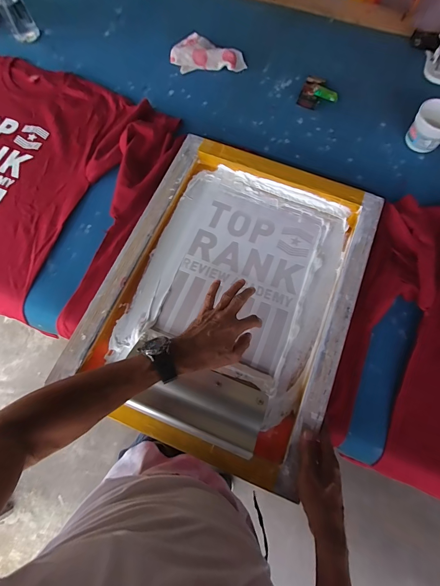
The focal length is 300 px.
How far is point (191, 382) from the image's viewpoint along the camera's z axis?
510 mm

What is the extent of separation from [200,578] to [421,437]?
0.44m

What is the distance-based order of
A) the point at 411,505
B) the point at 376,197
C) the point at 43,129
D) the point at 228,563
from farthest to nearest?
the point at 411,505 > the point at 43,129 > the point at 376,197 > the point at 228,563

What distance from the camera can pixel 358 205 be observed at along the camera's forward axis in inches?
25.07

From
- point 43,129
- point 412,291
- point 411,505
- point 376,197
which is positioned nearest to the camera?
point 412,291

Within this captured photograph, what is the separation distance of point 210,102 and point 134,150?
0.872 feet

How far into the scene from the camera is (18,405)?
34.3 cm

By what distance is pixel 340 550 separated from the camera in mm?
386

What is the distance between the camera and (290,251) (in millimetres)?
633

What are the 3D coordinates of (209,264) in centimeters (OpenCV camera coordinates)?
(-2.2, -6.1, 62.5)

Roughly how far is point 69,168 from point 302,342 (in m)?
0.65

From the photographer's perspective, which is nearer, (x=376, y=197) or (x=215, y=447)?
(x=215, y=447)

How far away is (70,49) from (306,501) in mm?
1202

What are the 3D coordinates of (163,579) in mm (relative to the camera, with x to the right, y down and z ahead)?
(-44, 223, 232)

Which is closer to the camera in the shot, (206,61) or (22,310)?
(22,310)

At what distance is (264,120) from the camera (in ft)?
2.48

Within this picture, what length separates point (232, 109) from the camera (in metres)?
0.76

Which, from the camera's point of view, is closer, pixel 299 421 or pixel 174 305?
pixel 299 421

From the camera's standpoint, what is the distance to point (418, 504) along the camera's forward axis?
1.26 meters

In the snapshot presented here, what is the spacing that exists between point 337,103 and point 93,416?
90.3cm

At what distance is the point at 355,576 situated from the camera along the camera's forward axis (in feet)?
3.89

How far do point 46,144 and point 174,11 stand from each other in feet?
1.96

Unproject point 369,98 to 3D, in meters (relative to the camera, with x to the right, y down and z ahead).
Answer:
(0.395, -0.514, 0.789)
